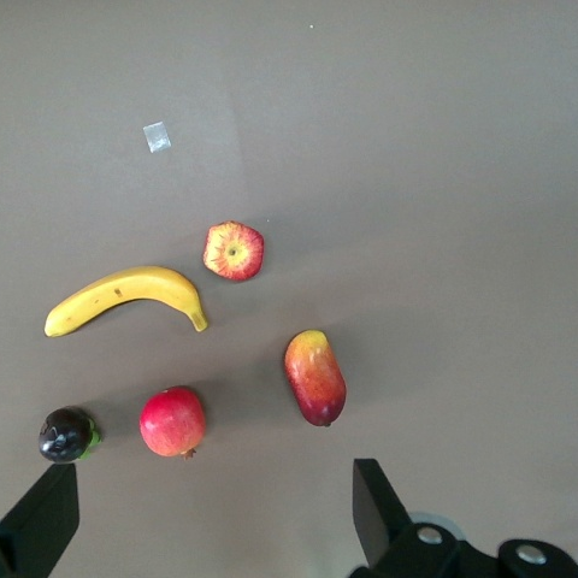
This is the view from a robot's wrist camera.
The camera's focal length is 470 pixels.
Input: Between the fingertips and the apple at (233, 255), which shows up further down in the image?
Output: the fingertips
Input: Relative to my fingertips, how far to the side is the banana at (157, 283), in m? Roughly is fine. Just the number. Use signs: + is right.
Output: -0.09
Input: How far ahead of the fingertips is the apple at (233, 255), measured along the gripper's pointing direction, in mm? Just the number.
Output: 349
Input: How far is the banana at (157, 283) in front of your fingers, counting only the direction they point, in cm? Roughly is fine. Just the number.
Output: 38
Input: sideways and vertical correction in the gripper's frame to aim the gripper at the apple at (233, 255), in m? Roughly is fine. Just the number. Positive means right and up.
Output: -0.01, 0.07
